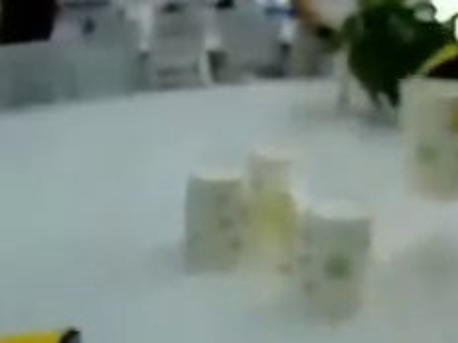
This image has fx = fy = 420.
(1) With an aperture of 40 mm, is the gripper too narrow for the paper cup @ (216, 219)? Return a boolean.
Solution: true
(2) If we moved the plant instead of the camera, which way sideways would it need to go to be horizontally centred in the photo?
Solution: left
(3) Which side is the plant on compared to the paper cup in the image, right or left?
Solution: right
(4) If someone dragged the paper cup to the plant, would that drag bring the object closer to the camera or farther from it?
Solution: farther
